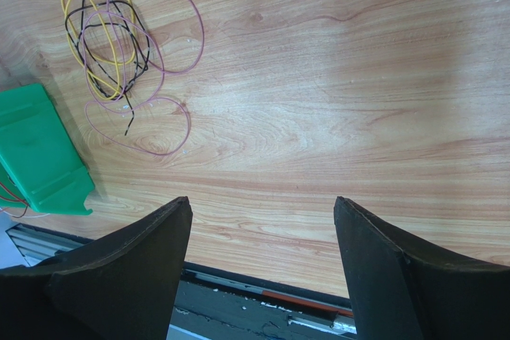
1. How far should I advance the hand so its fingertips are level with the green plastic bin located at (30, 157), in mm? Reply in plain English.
To be level with the green plastic bin located at (30, 157), the gripper must still advance 147 mm.
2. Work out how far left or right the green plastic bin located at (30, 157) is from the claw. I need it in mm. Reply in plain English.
Relative to the jaws, the side-to-side position of the green plastic bin located at (30, 157) is 265 mm to the left.
